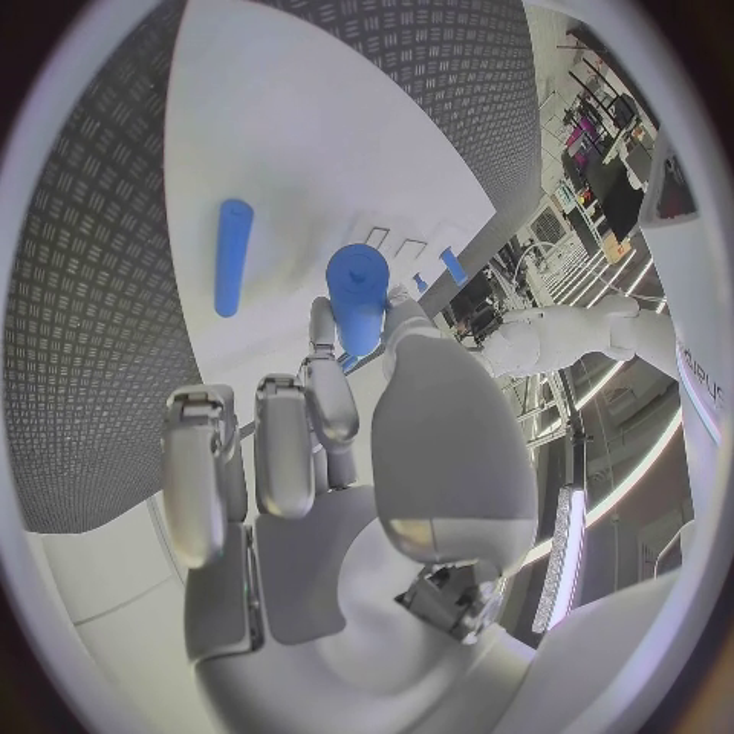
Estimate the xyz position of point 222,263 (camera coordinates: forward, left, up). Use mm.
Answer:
(75, 61, 37)

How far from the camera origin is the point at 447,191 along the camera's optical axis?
15.5 centimetres

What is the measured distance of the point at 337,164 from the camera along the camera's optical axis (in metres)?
0.086

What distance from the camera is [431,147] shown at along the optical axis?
10.6 cm

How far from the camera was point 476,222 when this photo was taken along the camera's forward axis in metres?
0.250

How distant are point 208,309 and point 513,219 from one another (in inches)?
22.73

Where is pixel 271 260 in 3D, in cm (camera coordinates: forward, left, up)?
(11.0, 5.3, 5.0)

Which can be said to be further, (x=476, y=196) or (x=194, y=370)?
(x=476, y=196)

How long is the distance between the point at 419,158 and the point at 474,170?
9.4 centimetres

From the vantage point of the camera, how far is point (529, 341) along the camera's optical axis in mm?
312

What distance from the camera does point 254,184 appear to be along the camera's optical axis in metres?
0.070

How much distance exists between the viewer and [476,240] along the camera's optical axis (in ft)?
1.087

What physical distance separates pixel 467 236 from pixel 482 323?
1.791 metres

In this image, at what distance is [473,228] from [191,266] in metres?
0.342

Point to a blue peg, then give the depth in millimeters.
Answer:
[233, 254], 74 millimeters

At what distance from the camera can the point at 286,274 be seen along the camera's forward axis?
0.417ft

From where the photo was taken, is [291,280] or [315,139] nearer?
[315,139]

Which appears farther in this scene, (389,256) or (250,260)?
(389,256)
